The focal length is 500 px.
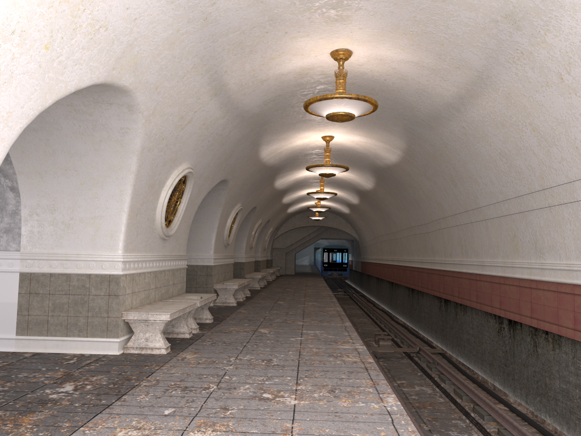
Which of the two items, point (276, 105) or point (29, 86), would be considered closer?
point (29, 86)

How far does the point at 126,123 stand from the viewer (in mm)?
5646

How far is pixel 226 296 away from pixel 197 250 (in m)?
1.34

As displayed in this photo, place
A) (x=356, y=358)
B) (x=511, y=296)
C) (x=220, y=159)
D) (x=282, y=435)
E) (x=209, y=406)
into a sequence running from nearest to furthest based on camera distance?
(x=282, y=435) < (x=209, y=406) < (x=356, y=358) < (x=511, y=296) < (x=220, y=159)

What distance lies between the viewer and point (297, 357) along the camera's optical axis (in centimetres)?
617

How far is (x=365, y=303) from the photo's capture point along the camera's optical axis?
23.3 m

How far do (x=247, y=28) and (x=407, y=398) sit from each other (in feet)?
21.3

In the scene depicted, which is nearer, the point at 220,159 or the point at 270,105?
the point at 270,105

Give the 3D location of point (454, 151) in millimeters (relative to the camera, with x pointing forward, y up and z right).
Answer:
(8802, 1156, 2863)

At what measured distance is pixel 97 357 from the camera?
597 centimetres

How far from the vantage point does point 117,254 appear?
246 inches

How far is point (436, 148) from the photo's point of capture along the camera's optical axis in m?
9.35

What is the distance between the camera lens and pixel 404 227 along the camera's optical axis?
16289mm

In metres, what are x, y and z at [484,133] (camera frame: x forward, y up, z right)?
(7.36, 1.24, 2.83)

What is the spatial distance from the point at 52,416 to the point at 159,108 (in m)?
3.41

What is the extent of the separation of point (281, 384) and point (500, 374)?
5491mm

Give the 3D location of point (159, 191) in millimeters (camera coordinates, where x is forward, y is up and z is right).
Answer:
(7232, 379, -1888)

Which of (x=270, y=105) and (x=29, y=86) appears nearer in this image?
(x=29, y=86)

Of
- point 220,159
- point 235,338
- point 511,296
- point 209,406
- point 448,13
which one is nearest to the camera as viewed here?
point 209,406

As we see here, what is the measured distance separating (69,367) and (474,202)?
720cm

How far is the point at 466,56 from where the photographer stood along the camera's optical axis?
5.98 meters

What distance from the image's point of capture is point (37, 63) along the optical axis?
3.59m

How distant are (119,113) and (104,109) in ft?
0.53
